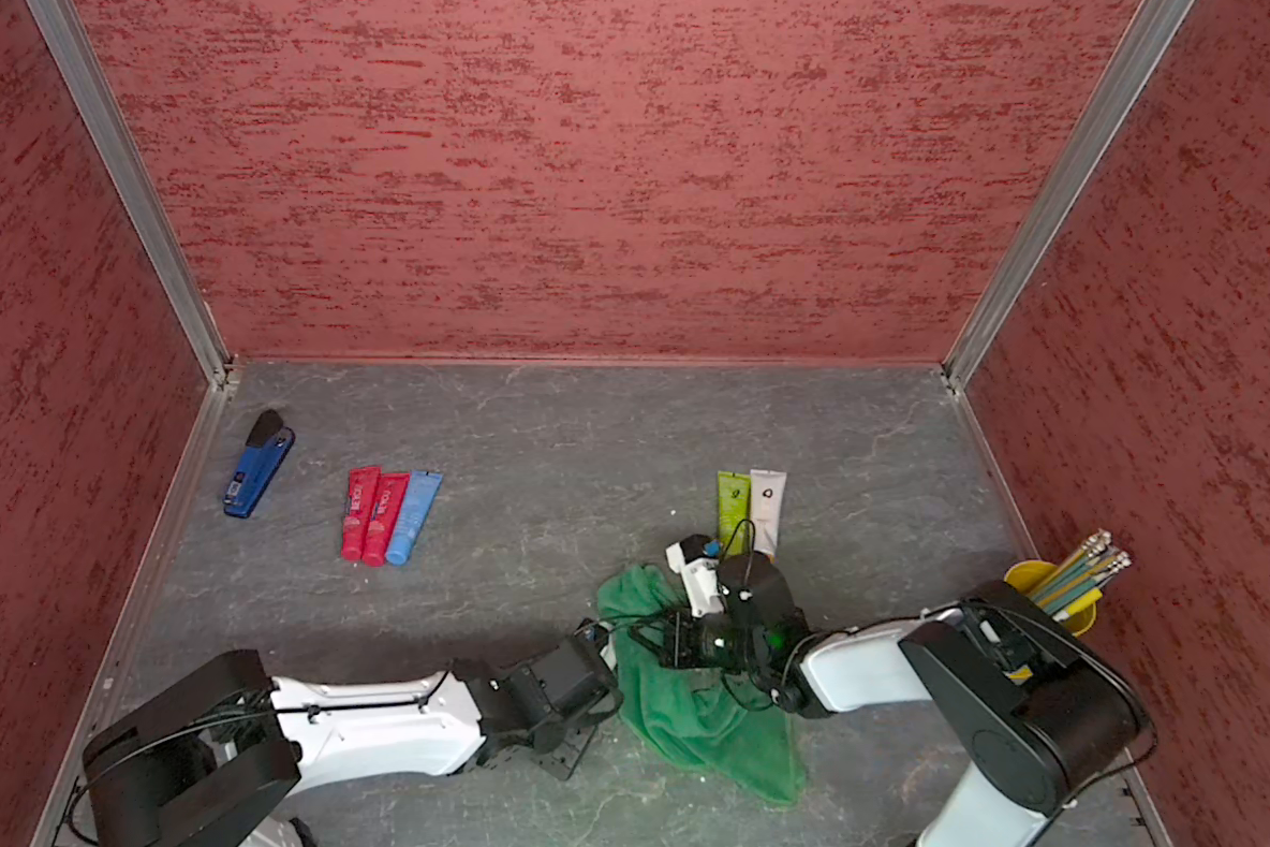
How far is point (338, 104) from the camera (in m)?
0.930
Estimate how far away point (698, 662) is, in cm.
84.9
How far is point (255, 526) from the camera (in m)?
1.054
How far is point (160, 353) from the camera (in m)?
1.110
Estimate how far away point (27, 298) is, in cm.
82.5
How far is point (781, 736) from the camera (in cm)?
85.8
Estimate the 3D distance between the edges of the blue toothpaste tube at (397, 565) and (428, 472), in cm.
14.7
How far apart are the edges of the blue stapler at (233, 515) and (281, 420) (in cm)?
14.8
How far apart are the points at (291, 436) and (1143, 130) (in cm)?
114.4
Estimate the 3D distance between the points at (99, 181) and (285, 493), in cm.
45.4
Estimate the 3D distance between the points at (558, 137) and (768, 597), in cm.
60.0
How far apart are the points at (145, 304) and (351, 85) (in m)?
0.430
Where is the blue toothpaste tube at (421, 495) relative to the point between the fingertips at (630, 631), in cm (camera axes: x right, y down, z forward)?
-27.4, -15.6, 12.2
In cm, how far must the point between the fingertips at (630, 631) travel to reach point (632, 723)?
11.0
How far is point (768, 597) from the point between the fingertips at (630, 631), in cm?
23.0
